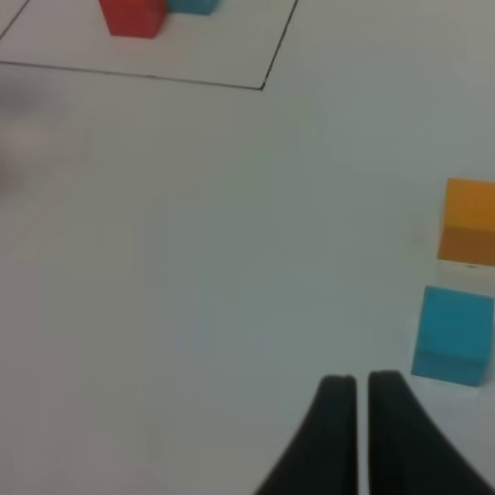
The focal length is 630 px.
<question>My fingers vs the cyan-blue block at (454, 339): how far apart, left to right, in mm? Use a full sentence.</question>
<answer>Seen from the wrist camera, the cyan-blue block at (454, 339) is offset from the fingertips by 65 millimetres right.</answer>
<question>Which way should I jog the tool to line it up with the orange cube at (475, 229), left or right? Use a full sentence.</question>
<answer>Aligning the TCP with the orange cube at (475, 229) requires a shift to the right.</answer>
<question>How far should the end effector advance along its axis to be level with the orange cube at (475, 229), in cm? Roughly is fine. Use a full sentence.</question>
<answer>Only counting the approach direction, the orange cube at (475, 229) is forward of the fingertip plane by 27 centimetres.</answer>
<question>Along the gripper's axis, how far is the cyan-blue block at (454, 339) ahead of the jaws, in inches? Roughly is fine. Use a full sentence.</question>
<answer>Along the tool axis, the cyan-blue block at (454, 339) sits beyond the tool tip by 8 inches.</answer>
